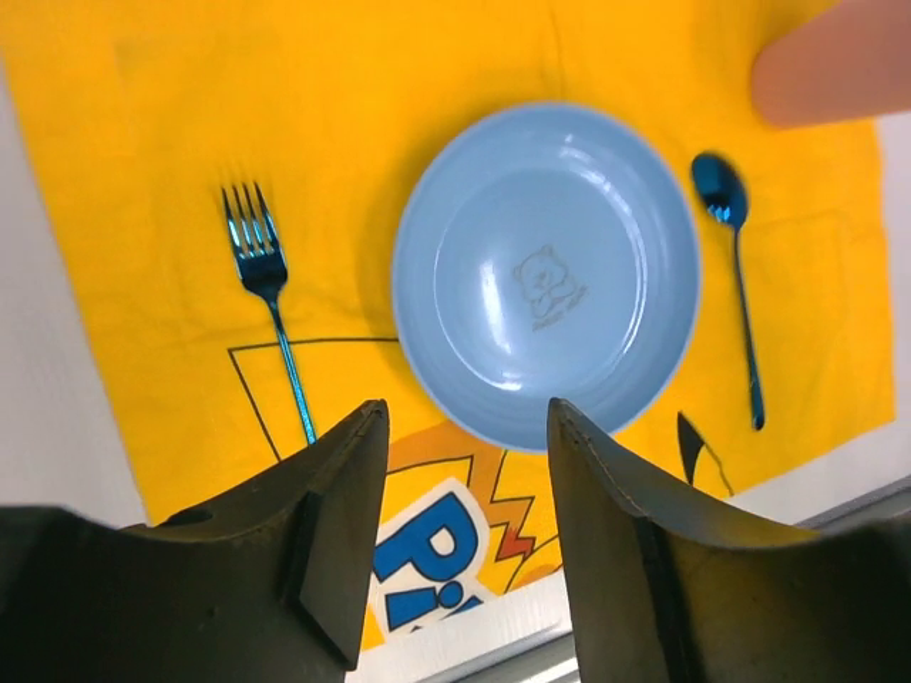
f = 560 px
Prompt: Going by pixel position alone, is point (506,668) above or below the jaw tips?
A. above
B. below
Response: B

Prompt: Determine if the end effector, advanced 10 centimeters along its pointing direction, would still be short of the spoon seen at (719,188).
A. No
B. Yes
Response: B

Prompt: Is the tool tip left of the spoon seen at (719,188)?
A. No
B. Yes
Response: B

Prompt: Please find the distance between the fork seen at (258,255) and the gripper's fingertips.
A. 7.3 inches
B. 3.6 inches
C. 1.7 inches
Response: A

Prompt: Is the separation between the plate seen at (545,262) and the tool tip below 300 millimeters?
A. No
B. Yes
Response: B

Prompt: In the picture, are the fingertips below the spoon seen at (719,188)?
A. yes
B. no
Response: A

